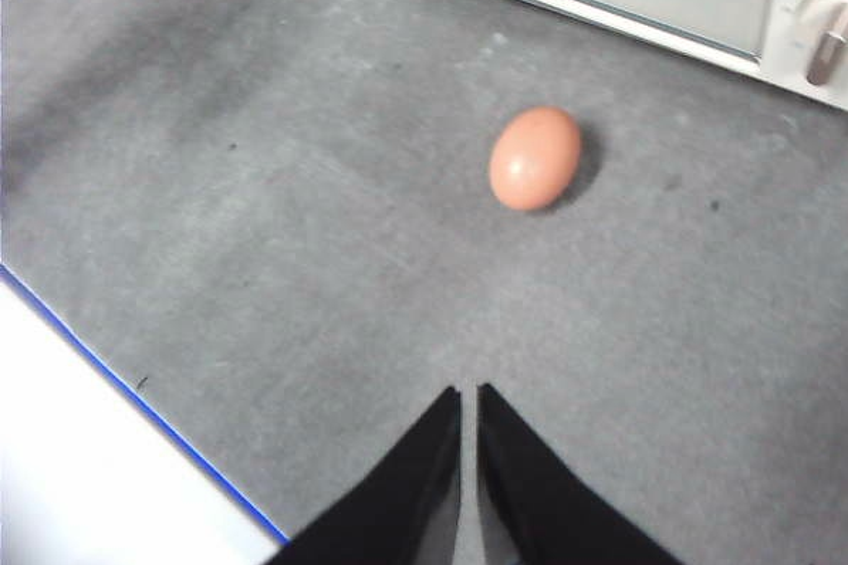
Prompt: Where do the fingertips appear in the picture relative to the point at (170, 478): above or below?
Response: Above

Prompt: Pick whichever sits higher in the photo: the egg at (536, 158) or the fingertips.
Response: The egg at (536, 158)

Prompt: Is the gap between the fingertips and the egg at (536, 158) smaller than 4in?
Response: No

